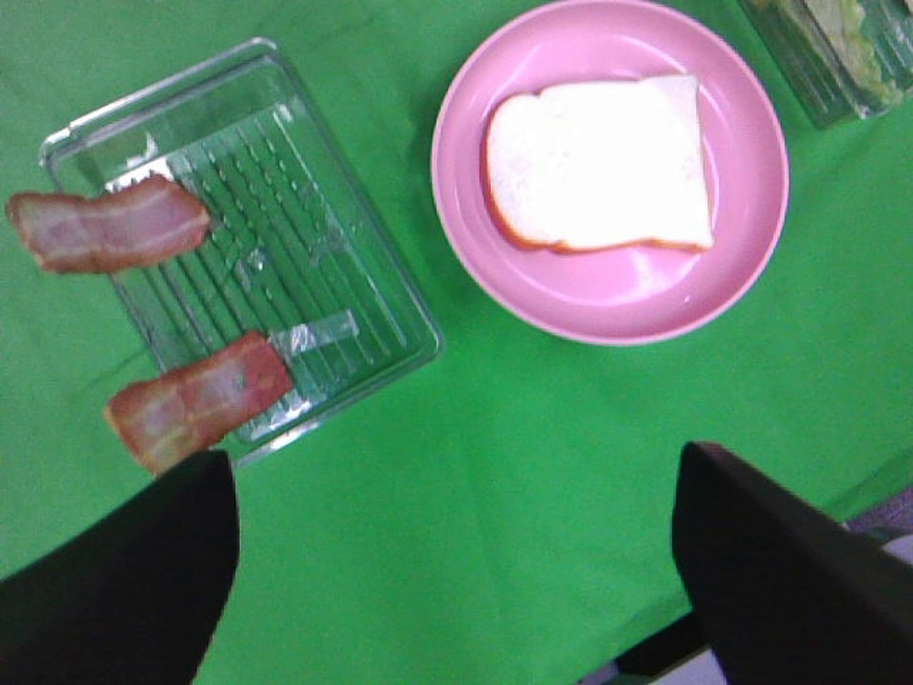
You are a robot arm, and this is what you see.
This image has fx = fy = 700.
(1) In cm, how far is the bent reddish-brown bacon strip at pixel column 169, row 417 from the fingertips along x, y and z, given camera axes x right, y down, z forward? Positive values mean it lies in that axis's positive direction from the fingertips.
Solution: (-13.3, 1.8, 20.9)
